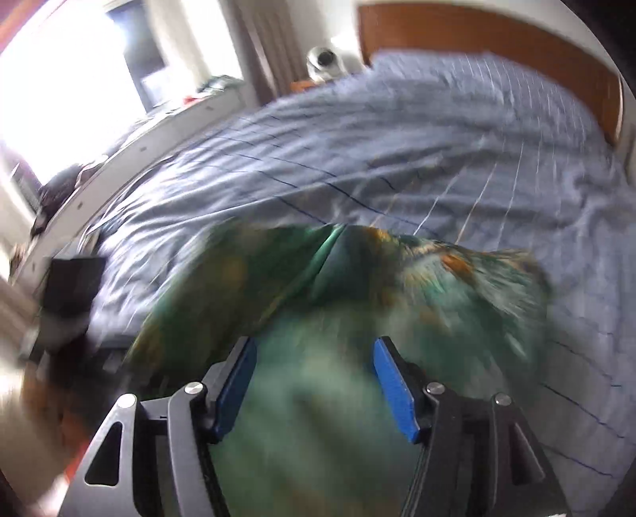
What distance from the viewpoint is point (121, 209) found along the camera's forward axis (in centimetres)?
44.5

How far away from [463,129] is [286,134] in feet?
1.270

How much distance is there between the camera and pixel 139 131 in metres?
1.214

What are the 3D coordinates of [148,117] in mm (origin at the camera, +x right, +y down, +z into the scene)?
(-1473, -1411, 1449)

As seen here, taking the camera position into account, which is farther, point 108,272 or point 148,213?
point 148,213

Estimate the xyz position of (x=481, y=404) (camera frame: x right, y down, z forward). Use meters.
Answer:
(0.061, 0.047, 0.064)

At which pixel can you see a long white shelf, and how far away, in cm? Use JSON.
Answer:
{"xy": [131, 146], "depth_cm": 114.4}

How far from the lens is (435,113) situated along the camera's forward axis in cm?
45.8

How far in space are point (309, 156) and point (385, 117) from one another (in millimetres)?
258

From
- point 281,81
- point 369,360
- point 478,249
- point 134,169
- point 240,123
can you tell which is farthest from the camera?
point 281,81

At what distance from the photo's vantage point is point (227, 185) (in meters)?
0.343

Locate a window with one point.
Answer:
(59,80)

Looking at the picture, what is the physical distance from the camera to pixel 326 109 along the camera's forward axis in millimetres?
532

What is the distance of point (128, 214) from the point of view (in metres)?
0.403

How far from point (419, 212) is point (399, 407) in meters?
0.236

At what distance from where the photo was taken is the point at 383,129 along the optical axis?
0.408 m

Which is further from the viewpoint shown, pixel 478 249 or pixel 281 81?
pixel 281 81

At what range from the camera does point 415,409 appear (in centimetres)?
6.7

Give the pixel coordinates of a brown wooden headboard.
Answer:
(516, 43)

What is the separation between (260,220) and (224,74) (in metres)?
2.111
